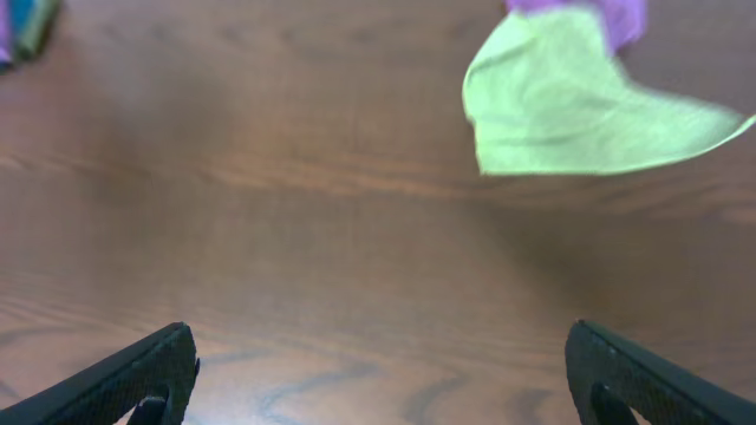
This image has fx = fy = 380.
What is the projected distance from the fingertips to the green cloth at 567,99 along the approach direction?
about 0.37 m
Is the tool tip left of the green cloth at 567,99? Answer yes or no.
yes
